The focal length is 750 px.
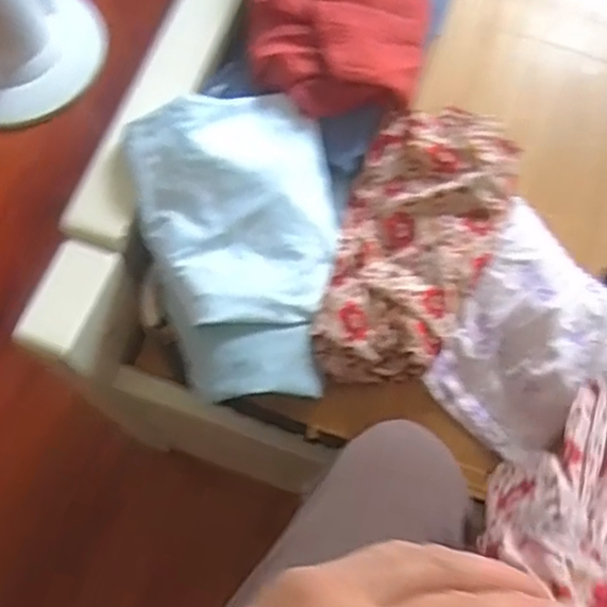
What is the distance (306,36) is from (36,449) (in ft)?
2.405

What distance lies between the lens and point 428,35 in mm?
747

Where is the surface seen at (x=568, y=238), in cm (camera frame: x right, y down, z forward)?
(24.9, -6.1, 70.2)

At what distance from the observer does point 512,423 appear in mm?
662

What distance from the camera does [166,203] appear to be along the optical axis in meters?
0.629

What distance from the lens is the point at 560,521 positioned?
39.0 cm

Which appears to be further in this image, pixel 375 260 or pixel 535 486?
pixel 375 260

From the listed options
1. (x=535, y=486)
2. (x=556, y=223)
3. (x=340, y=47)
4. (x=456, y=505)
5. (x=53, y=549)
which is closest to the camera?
(x=535, y=486)

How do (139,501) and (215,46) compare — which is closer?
(215,46)

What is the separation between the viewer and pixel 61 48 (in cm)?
127.2

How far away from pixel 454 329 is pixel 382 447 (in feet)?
0.410

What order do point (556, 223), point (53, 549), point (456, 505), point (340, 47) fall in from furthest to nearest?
point (53, 549), point (556, 223), point (340, 47), point (456, 505)

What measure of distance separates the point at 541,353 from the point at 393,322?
0.411ft

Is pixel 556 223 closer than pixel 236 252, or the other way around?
pixel 236 252

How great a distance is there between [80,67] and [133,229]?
78.1 centimetres

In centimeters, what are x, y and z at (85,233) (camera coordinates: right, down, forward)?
(-18.7, -6.0, 63.6)

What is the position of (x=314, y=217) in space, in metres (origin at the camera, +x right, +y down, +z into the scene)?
(0.009, -0.076, 0.658)

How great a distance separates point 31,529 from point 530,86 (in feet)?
2.969

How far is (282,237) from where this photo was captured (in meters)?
0.639

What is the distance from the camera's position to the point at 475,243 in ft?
2.136

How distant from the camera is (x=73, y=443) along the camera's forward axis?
1.117m

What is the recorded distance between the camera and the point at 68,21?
127.5cm

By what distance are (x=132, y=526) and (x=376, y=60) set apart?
0.864 m
